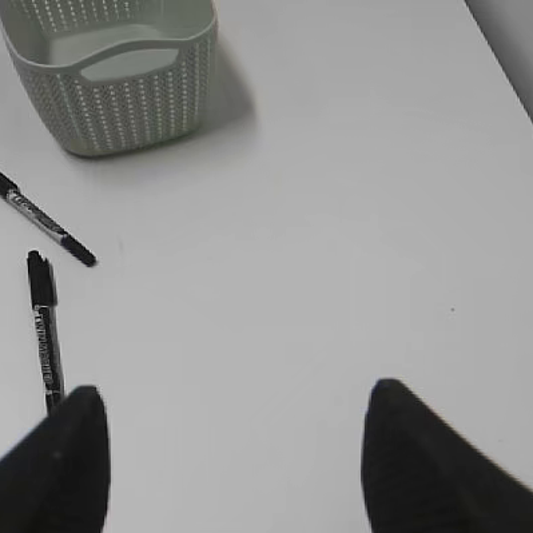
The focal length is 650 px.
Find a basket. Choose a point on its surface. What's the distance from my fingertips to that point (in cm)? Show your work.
Where the fingertips would meet: pixel (237, 432), depth ≈ 12.1 cm
Basket: pixel (115, 72), depth ≈ 48.1 cm
Ahead = object depth − fingertip depth = 48.1 − 12.1 = 36.0 cm
Right of the fingertips ≈ -9.3 cm
Down from the fingertips ≈ -18.8 cm
Straight-line distance = √(ahead² + right² + down²) = √(36.0² + (-9.3)² + (-18.8)²) = 41.7 cm
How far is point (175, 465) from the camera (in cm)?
36.1
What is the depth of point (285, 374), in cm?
39.3
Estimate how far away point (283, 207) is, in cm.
47.8
